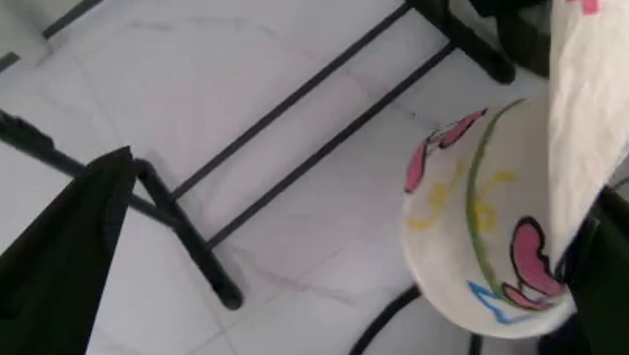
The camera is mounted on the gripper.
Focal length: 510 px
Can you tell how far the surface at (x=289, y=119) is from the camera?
~1110 mm
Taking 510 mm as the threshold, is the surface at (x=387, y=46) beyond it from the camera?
yes
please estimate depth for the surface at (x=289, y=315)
~980 mm
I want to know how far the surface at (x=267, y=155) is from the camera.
~1094 mm
